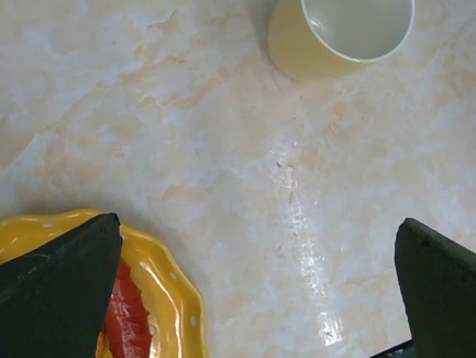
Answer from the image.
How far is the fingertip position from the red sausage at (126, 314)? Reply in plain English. I estimate 0.197 m.
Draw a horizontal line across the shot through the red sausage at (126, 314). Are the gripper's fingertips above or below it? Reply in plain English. In the shot, the gripper's fingertips are above the red sausage at (126, 314).
